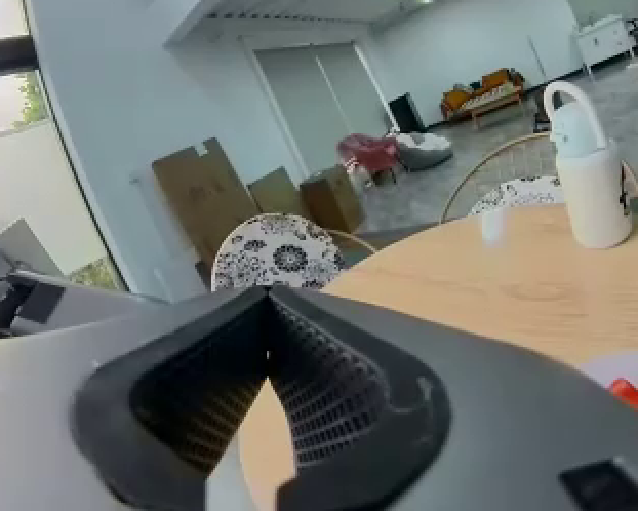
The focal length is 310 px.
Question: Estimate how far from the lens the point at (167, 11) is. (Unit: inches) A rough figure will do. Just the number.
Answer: 77

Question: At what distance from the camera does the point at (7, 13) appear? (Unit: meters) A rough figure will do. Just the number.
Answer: 1.26

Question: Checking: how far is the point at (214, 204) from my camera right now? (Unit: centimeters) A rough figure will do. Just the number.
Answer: 242

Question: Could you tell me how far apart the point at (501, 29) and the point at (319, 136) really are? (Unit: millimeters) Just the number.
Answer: 3974

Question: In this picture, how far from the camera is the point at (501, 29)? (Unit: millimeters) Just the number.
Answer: 4183

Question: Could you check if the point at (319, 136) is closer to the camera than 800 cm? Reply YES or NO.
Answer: YES

